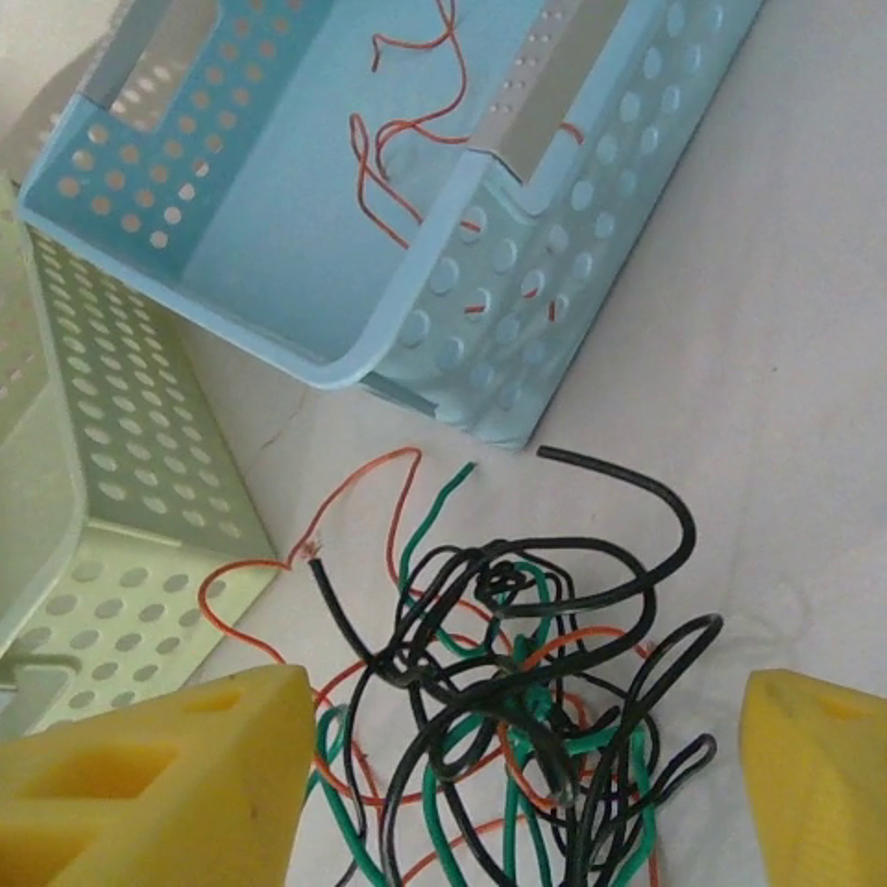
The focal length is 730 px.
Prompt: Is the straight-line distance from the robot's fingertips to the blue basket at (222,211) at most 60 centimeters? Answer yes or no.
Response: Yes.

Prompt: Hey, are your fingertips off to the left of the green basket at (87,494)? Answer yes or no.
Response: No.

Prompt: Compared with the blue basket at (222,211), is the green basket at (87,494) closer to the camera or farther from it?
Response: closer

Prompt: Where is the green basket at (87,494) vertically in the frame compared to the blue basket at (222,211), up or down?
Response: down

